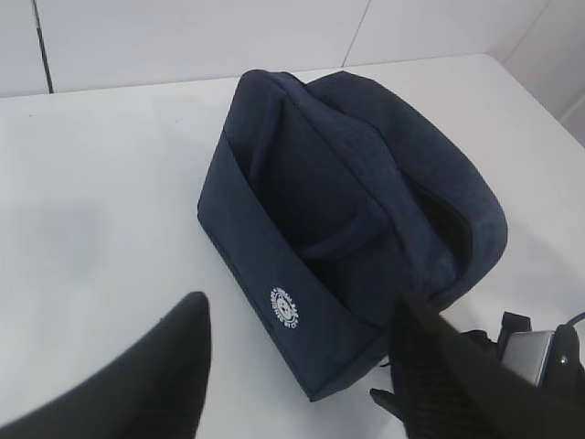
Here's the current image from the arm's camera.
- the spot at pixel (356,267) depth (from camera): 27.7 centimetres.
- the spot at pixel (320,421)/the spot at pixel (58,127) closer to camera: The spot at pixel (320,421).
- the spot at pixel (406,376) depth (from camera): 10.4 centimetres.
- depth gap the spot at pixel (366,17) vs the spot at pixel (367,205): 37.7 centimetres.
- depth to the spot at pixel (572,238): 59.5 centimetres.
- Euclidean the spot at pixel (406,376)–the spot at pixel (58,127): 47.2 centimetres.
